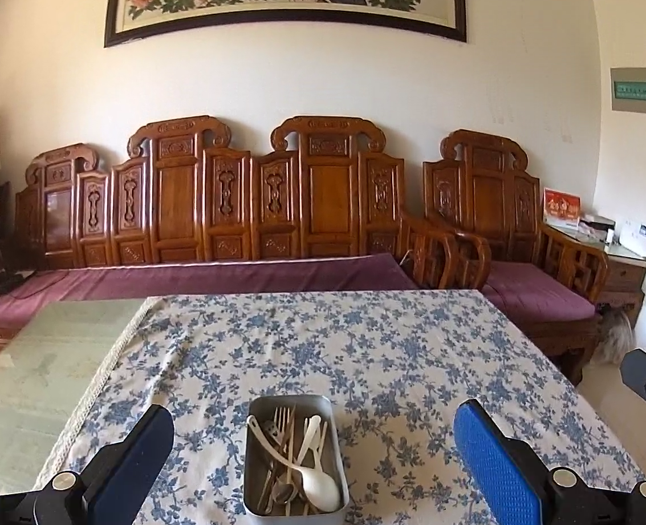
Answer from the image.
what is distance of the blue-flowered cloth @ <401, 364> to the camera About 0.664 m
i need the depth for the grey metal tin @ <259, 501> About 0.364 m
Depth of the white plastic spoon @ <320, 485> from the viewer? About 0.361 m
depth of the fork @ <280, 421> About 0.487 m
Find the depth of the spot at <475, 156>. About 1.606 m
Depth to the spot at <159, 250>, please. About 1.534 m
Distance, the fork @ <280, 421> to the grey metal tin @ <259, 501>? About 0.139 m
